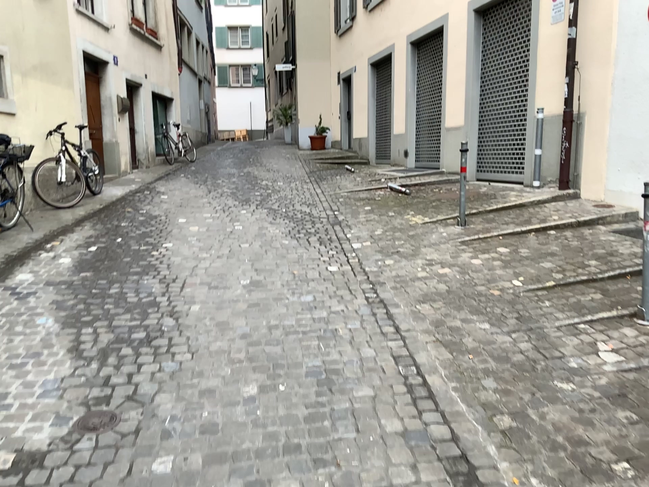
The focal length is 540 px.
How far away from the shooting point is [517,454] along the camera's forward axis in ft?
6.98

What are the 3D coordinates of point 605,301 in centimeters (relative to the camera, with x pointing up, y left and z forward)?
(-39, -194, 364)

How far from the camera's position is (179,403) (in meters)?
2.48

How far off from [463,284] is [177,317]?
2062 mm

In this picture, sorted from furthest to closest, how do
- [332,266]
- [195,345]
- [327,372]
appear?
[332,266]
[195,345]
[327,372]

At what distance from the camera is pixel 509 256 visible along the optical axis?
15.1 feet

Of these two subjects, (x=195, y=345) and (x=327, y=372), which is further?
(x=195, y=345)

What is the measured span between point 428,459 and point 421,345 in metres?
1.00

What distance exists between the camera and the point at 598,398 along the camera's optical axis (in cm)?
250

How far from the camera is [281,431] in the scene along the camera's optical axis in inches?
89.4

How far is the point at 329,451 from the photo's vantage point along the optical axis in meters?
2.14

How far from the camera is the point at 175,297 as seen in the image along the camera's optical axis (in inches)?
149

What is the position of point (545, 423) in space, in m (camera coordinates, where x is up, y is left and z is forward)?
(-0.77, -0.97, 2.31)

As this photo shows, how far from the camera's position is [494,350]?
2.98 meters

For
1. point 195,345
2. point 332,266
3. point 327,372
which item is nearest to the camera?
point 327,372

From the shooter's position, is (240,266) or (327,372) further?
(240,266)

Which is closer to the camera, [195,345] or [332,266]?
[195,345]

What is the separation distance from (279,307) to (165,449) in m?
1.54

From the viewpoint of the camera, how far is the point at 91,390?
2.59 metres

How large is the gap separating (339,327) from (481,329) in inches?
33.6

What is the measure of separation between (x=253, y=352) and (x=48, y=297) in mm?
1793

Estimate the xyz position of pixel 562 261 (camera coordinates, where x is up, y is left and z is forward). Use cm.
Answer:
(-14, -201, 444)

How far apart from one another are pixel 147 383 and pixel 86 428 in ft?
1.31
